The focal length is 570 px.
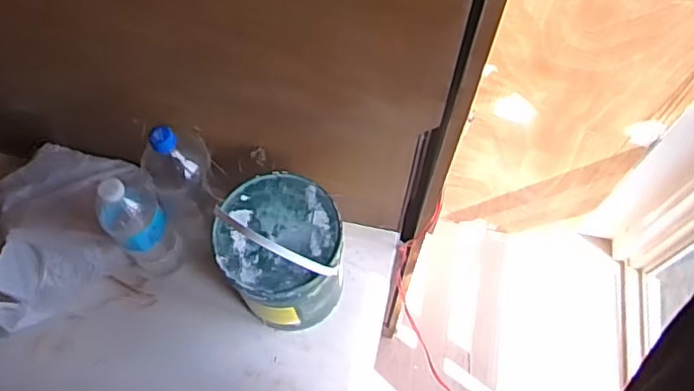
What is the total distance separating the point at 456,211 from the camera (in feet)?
5.633

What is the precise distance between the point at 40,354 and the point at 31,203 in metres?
0.231

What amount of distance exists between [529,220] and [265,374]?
1.074 m

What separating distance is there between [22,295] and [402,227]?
1.915 ft

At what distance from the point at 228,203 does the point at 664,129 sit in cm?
91.8

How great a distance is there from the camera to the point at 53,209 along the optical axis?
2.875 ft

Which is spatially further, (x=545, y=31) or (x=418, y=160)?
(x=545, y=31)

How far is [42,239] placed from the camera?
84.2cm

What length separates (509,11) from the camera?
39.63 inches

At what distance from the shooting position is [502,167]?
4.671ft

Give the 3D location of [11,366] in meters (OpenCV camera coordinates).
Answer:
(-0.497, 0.253, 0.849)

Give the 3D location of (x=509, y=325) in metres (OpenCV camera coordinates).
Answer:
(0.471, 0.377, 1.661)

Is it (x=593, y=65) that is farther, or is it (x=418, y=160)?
(x=593, y=65)

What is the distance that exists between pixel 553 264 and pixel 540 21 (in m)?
0.928

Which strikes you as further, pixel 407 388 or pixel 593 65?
pixel 407 388

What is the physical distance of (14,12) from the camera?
718mm

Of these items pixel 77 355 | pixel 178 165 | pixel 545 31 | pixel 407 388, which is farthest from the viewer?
pixel 407 388

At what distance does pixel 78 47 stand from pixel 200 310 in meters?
0.422

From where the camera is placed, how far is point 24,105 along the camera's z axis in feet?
2.842

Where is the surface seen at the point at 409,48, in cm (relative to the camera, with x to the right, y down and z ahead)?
(6.3, -14.9, 57.9)

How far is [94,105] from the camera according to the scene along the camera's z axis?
2.727 feet

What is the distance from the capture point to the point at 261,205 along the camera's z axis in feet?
2.525

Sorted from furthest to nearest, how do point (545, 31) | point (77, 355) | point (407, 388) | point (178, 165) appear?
1. point (407, 388)
2. point (545, 31)
3. point (77, 355)
4. point (178, 165)
